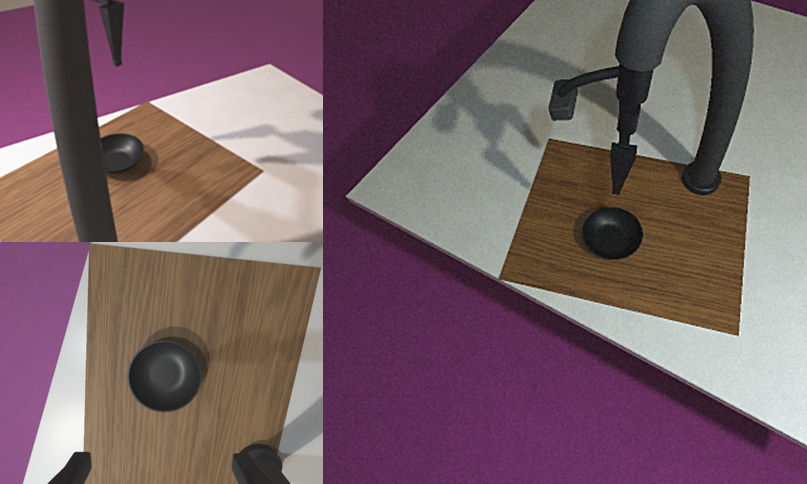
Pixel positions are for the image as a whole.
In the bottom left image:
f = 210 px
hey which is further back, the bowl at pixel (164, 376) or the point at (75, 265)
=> the point at (75, 265)
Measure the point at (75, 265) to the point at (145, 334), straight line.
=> 107.9 centimetres
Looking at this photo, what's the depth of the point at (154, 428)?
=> 42.1 centimetres
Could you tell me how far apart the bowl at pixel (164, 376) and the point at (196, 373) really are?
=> 6.3 centimetres
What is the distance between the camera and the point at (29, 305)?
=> 125.0 centimetres
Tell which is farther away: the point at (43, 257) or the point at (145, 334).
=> the point at (43, 257)
